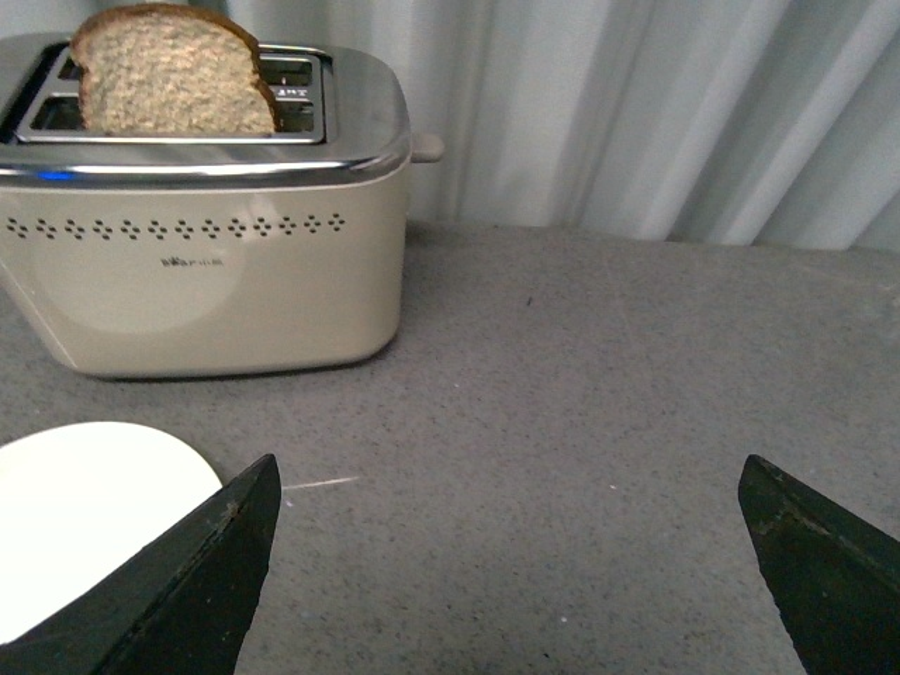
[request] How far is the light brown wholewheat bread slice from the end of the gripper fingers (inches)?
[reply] Approx. 11.6 inches.
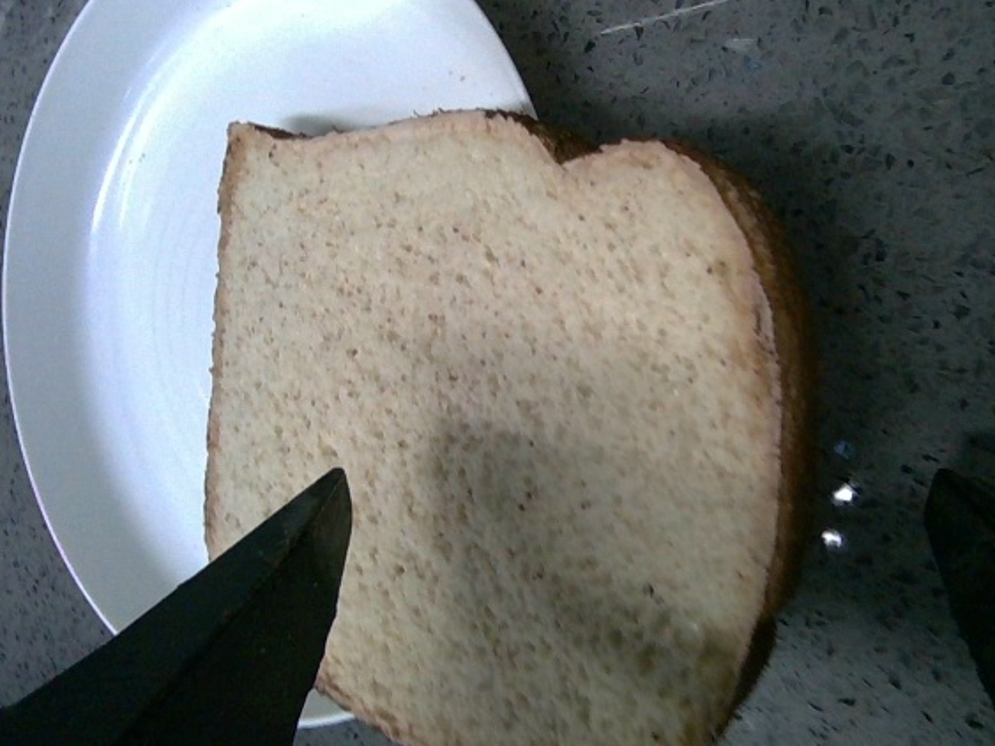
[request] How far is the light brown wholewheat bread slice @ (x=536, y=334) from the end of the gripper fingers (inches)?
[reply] Approx. 1.0 inches.
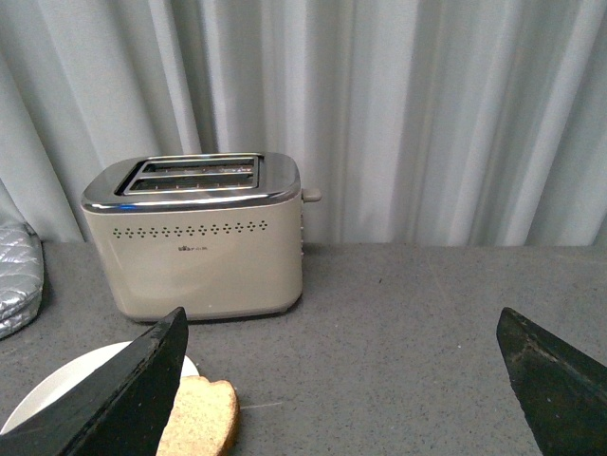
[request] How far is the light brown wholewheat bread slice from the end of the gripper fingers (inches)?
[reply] Approx. 11.8 inches.
